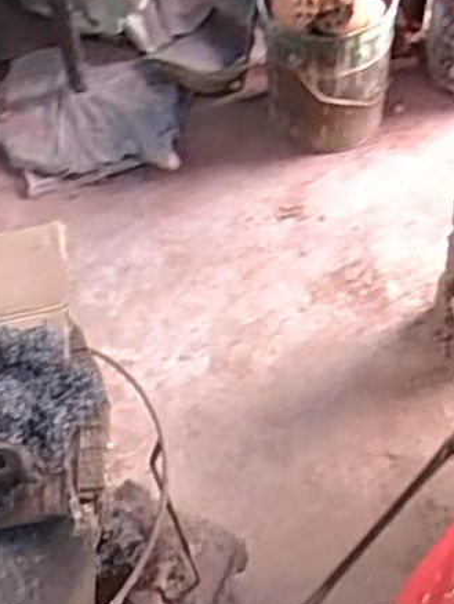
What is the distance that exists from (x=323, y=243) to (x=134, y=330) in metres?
0.452

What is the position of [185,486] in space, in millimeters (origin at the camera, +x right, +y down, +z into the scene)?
(-74, 334, 1417)

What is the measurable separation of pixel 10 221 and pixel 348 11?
88.7 cm

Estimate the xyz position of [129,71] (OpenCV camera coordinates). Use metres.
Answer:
(-0.238, -0.566, 2.000)

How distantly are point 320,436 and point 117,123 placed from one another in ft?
3.026

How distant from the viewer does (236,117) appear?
1945 mm

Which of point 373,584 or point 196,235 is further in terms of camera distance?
point 196,235

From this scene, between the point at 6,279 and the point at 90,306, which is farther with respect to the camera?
the point at 90,306

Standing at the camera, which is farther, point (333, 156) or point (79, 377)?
point (333, 156)

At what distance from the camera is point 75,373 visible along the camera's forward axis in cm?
67.8

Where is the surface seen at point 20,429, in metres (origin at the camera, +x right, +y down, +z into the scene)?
(-0.165, 0.103, 0.642)

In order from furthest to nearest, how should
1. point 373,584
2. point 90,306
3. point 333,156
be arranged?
1. point 333,156
2. point 90,306
3. point 373,584

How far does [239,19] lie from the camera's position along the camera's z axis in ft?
6.864

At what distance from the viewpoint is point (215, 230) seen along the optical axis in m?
1.767

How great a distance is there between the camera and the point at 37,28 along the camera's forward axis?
221.1 centimetres

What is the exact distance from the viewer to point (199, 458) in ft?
4.764

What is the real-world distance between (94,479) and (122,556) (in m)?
0.264

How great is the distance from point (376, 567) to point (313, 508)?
158mm

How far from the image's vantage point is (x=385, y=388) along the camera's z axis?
151.8 centimetres

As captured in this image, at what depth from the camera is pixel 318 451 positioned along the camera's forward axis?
4.751 feet

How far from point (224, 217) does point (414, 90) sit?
0.581 metres

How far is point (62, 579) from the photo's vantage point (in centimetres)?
60.2

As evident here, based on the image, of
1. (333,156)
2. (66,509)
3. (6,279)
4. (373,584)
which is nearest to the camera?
(66,509)
